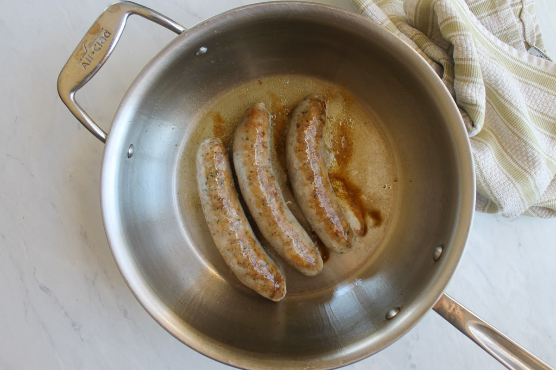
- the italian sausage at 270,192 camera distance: 30.5 cm.
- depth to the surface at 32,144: 34.0 cm.
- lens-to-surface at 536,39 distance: 33.0 cm.
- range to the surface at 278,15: 29.3 cm.
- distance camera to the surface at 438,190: 31.7 cm.
